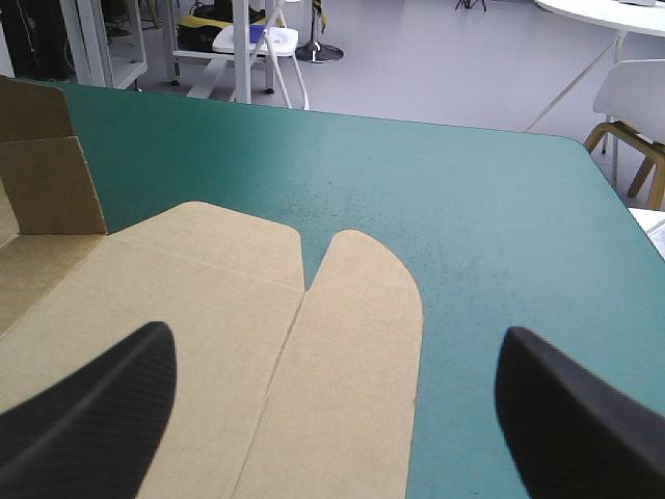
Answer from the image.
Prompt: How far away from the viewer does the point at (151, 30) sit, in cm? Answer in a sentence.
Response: That's 321.9 cm.

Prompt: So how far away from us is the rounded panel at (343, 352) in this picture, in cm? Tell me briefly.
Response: 38.4 cm, roughly.

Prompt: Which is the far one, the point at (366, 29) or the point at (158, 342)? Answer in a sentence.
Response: The point at (366, 29) lies farther out.

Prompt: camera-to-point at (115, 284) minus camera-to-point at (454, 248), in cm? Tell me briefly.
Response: Just about -8.6 cm.

